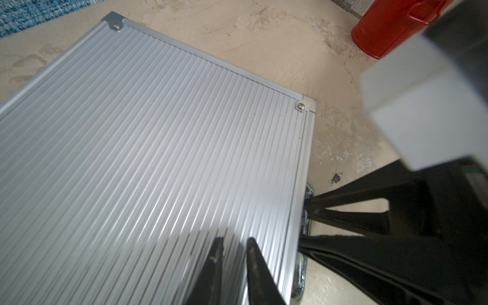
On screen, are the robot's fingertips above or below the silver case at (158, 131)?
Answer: The robot's fingertips appear below the silver case at (158, 131) in the camera image.
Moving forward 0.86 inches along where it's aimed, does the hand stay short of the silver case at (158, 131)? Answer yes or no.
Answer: Yes.
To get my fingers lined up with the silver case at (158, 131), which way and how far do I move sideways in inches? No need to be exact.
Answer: 2 inches left, more or less.
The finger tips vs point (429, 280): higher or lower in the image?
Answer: In the image, the finger tips appear higher than point (429, 280).
